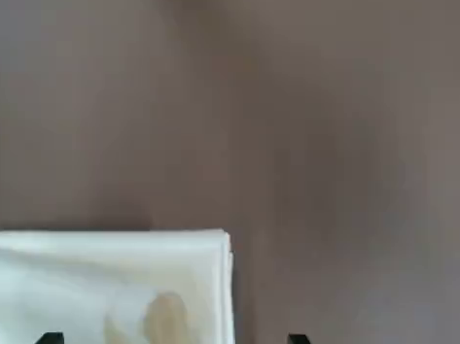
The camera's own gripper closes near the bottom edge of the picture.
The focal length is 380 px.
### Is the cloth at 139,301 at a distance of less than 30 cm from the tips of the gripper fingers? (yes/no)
Yes.

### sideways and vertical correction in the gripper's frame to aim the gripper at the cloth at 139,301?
3.7 cm to the left, then 2.8 cm down.

